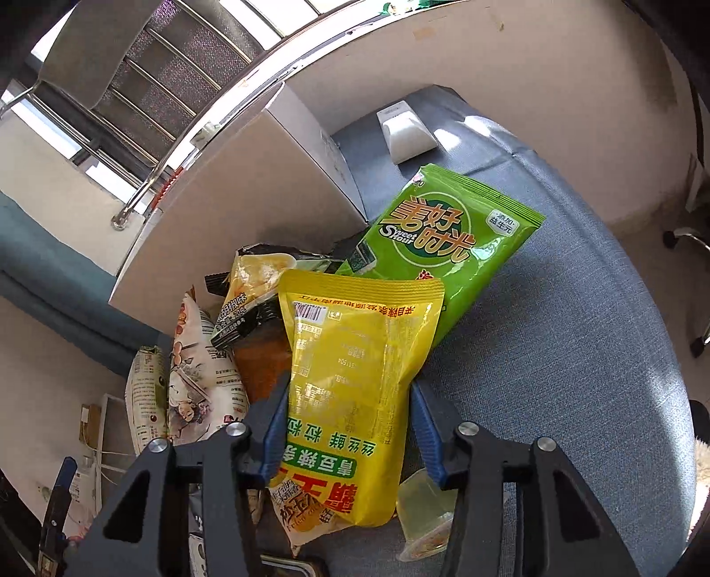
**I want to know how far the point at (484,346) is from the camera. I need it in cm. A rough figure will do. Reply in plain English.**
Its depth is about 12 cm.

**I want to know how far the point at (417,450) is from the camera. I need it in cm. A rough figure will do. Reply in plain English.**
Its depth is about 12 cm.

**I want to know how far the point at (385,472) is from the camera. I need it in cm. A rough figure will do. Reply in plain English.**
Its depth is about 9 cm.

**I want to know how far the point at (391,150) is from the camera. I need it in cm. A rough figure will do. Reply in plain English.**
Its depth is about 22 cm.

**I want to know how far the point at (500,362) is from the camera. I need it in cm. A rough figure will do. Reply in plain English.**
Its depth is about 11 cm.

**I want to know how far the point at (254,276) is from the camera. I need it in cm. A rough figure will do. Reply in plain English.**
Its depth is about 14 cm.

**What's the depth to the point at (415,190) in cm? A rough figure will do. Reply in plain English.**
14 cm from the camera.

